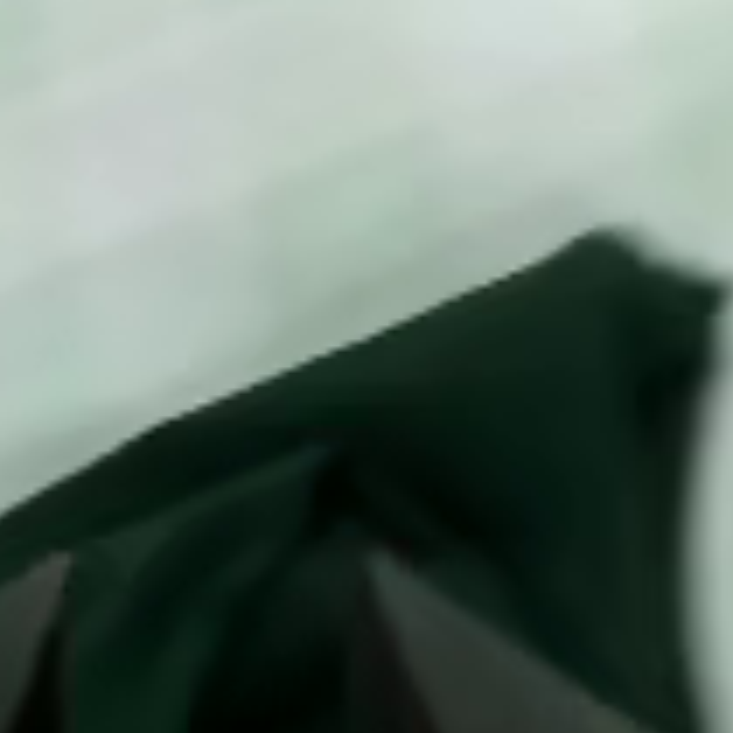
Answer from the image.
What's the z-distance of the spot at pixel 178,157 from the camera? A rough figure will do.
Looks like 32 cm.
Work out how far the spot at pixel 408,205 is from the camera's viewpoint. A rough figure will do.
30 cm, roughly.
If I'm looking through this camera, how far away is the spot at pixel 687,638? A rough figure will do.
Roughly 26 cm from the viewpoint.
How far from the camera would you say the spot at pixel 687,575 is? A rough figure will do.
Approximately 26 cm.
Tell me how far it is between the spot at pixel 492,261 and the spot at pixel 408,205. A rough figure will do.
I get 2 cm.
